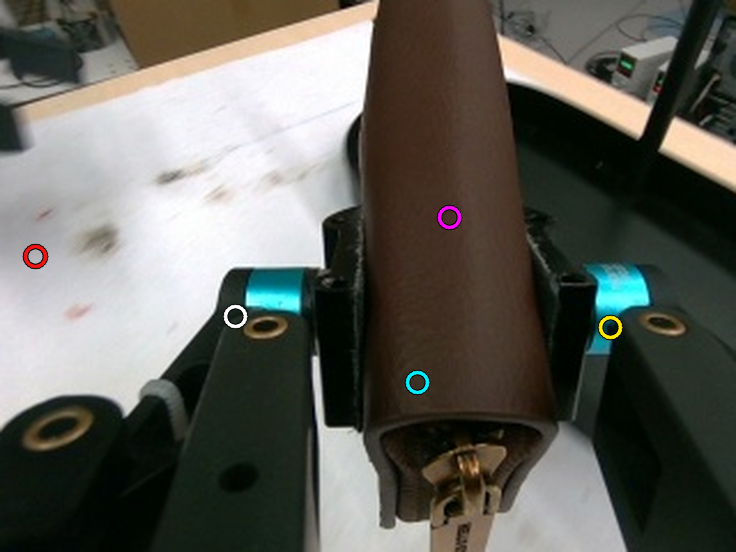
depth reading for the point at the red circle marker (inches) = 12
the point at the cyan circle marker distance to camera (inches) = 3
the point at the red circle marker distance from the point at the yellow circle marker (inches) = 13
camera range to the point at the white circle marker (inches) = 3
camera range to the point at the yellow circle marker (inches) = 3
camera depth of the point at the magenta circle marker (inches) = 4
